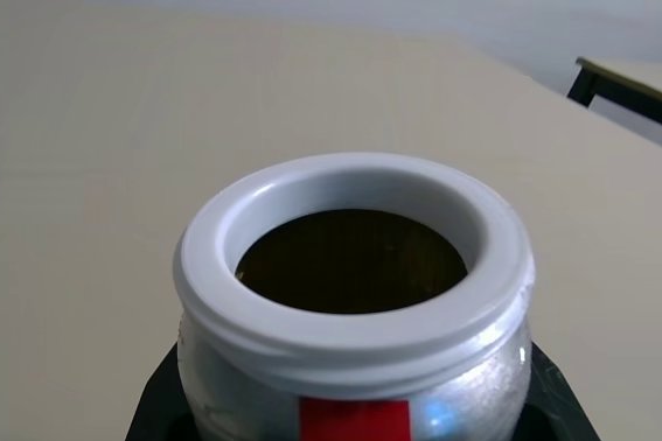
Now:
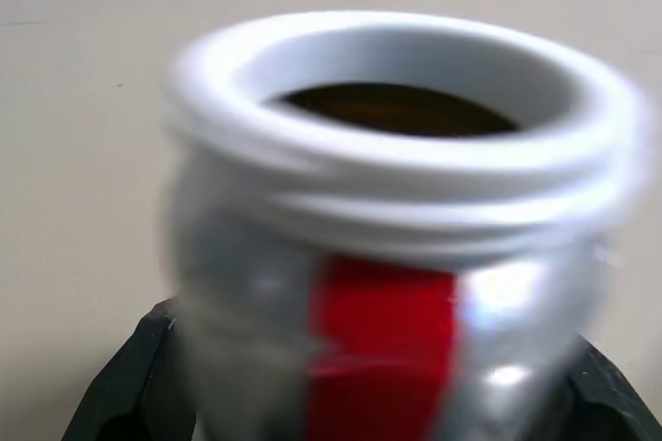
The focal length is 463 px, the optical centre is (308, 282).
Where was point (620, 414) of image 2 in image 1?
on the gripper
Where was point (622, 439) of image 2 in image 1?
on the gripper
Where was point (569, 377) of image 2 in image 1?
on the gripper
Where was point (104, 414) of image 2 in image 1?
on the gripper
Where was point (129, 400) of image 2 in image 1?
on the gripper
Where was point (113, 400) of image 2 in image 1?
on the gripper
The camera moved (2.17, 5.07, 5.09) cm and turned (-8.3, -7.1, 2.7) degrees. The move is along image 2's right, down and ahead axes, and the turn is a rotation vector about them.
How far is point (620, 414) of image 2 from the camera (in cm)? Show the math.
Same point in image 1: it moves with the camera, so can't triangulate
Estimated depth ≈ 7.5 cm
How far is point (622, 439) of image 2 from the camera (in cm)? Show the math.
Same point in image 1: it moves with the camera, so can't triangulate
Estimated depth ≈ 7.4 cm
